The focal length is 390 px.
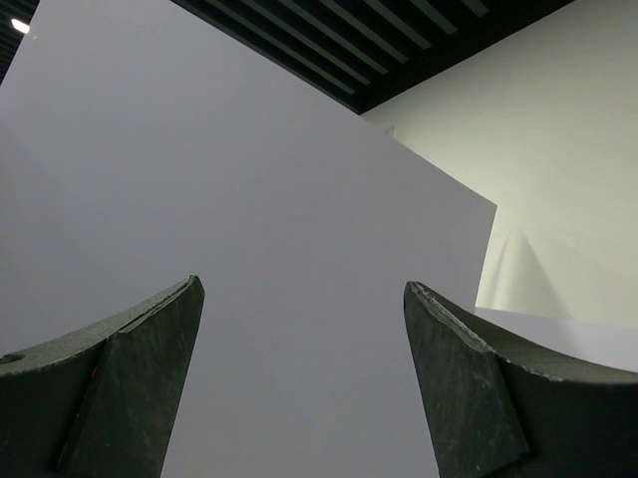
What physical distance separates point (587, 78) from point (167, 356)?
165.1 cm

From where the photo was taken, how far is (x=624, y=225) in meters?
1.055

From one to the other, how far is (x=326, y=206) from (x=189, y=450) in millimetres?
583

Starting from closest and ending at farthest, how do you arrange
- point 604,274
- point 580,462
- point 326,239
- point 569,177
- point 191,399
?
1. point 580,462
2. point 191,399
3. point 326,239
4. point 604,274
5. point 569,177

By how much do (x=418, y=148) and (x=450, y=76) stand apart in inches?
16.07

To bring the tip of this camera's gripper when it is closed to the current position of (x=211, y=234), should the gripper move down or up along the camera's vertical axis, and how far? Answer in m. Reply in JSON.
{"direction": "up", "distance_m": 0.032}

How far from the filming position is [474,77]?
5.919 ft

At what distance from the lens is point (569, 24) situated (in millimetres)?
1465

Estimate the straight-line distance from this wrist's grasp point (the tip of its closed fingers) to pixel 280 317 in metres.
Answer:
0.722

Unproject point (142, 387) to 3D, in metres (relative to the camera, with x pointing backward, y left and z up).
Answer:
(-0.100, 0.046, -0.038)

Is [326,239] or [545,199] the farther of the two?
[545,199]

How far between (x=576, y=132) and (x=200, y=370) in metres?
1.348

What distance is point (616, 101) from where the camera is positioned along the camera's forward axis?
120.5 cm

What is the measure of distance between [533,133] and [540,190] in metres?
0.251

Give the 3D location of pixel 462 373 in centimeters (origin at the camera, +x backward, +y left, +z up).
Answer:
(-9.1, -3.4, -3.1)

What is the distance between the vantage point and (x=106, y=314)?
68.5 cm

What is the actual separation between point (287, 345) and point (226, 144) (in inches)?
17.65

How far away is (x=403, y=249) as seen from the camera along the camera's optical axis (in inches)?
41.10

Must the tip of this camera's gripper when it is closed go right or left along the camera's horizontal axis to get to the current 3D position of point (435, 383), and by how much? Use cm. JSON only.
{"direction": "right", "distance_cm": 4.0}

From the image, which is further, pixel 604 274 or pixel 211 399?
pixel 604 274

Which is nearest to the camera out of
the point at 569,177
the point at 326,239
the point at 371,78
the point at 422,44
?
the point at 326,239

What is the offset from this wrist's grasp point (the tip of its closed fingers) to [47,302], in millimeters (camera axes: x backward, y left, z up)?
(-496, 446, -84)

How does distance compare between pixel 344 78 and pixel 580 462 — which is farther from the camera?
pixel 344 78

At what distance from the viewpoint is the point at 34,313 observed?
0.636 m

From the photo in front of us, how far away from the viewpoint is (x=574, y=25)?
1.446 meters

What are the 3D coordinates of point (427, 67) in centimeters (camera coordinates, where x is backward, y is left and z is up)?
(-208.9, -59.1, 94.1)

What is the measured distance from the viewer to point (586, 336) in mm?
938
